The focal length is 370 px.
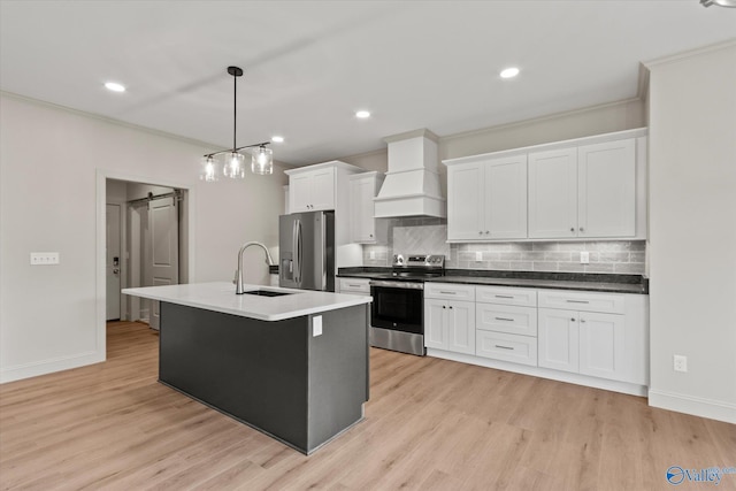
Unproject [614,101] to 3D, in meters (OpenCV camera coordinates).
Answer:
(2.43, -1.42, 3.65)

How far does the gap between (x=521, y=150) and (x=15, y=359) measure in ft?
17.3

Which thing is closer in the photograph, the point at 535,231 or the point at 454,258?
the point at 535,231

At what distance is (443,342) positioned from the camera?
3986 mm

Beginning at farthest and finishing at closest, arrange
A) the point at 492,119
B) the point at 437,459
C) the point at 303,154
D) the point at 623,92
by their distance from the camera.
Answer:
1. the point at 303,154
2. the point at 492,119
3. the point at 623,92
4. the point at 437,459

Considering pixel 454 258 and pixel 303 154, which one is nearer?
pixel 454 258

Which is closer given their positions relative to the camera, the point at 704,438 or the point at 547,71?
the point at 704,438

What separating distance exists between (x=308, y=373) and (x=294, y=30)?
7.22ft

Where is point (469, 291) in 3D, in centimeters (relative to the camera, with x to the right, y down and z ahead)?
(105, 47, 381)

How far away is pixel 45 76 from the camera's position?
306 centimetres

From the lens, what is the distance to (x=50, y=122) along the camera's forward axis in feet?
12.0

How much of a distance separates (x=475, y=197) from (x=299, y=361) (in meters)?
2.79

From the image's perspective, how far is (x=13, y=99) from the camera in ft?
11.3

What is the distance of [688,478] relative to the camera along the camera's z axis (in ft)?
6.36

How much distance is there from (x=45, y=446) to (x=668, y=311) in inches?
170

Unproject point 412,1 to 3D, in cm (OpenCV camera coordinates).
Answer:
(26, -144, 219)

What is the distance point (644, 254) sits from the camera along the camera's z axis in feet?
11.4

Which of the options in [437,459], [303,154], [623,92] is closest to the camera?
[437,459]

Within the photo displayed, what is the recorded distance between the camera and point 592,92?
11.3ft

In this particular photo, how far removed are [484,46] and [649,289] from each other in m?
2.25

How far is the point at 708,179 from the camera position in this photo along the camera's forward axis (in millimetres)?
2645

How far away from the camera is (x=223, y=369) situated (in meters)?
2.75

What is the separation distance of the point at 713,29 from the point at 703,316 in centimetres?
195
